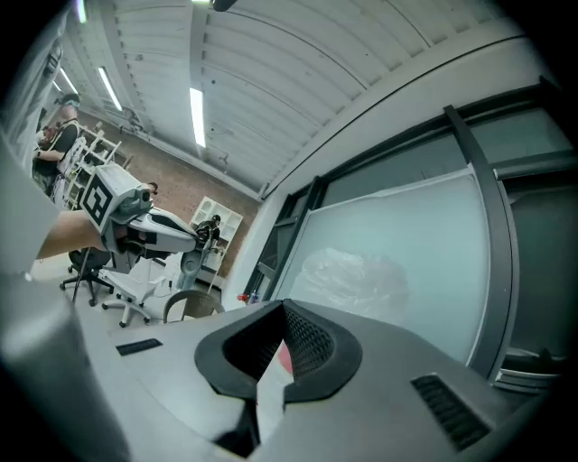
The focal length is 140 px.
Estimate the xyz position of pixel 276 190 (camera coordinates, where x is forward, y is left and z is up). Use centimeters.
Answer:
(264.1, 23.6, 80.5)

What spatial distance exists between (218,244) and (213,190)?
130.5 centimetres

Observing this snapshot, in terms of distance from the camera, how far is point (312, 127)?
1.458 metres

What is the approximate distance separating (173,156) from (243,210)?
2.302m

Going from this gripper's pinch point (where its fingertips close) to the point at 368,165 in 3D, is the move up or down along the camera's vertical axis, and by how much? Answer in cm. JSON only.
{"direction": "up", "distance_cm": 76.5}

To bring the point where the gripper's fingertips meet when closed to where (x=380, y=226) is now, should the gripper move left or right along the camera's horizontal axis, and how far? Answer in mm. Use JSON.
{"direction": "right", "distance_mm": 626}

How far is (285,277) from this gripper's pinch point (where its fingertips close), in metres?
1.521

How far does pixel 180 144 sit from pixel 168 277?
124.28 inches

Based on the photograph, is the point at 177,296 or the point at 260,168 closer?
the point at 177,296

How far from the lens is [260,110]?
1.414 metres

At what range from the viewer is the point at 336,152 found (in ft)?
4.667

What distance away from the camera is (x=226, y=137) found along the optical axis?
6.848 ft

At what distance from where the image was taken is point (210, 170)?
8.934 feet

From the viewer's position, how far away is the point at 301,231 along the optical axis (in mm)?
1706

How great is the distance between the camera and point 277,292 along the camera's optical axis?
59.49 inches

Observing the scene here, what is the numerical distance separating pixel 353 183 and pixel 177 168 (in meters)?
3.752

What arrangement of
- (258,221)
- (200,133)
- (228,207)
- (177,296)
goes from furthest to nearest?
1. (228,207)
2. (258,221)
3. (200,133)
4. (177,296)

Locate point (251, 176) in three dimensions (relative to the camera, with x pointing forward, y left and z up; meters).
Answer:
(3.147, 0.910, 1.346)

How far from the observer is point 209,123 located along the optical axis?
1813mm

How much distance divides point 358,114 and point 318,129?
0.601m

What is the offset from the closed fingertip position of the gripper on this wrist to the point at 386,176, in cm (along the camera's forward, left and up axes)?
(91.1, -88.5, 54.4)

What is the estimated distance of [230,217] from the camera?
117.05 inches

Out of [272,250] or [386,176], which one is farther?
[272,250]

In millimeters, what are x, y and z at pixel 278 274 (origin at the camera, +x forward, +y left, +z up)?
(1568, 119, -516)

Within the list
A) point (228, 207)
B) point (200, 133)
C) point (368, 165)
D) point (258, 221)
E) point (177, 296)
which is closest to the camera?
point (177, 296)

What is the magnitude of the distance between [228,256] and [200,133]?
2.579 m
